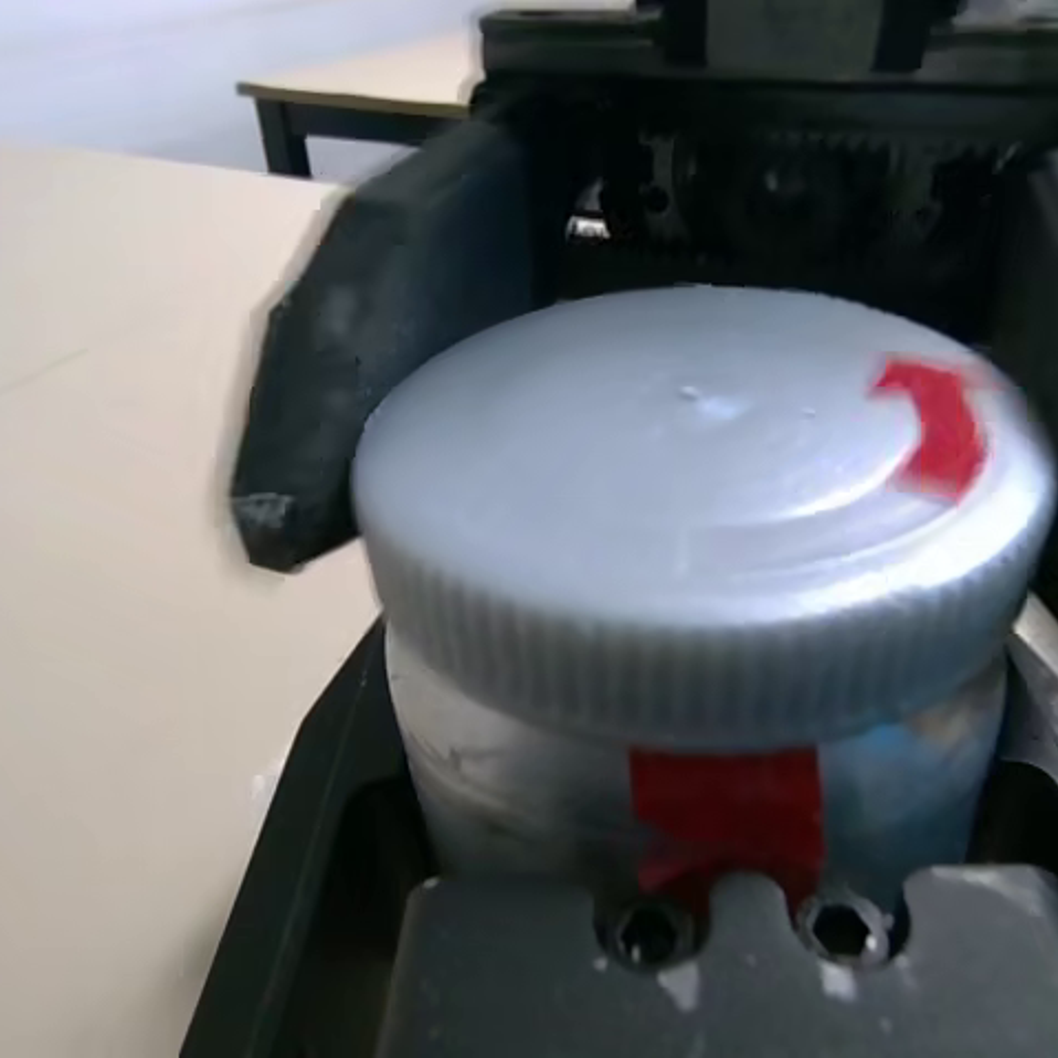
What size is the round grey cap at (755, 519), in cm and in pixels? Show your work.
Real size ≈ 5.4 cm
Edge pixels: (357, 507), (1046, 528)
Size in pixels = √((1046 - 357)² + (528 - 507)²) = 689 px
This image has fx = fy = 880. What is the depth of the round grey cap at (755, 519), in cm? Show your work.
Distance = focal length × real size / size in pixels = 880 × 5.4 / 689 = 6.9 cm
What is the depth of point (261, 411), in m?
0.082
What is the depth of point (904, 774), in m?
0.071
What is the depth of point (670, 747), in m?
0.065
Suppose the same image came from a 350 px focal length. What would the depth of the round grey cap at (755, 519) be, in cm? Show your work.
Distance = focal length × real size / size in pixels = 350 × 5.4 / 689 = 2.7 cm
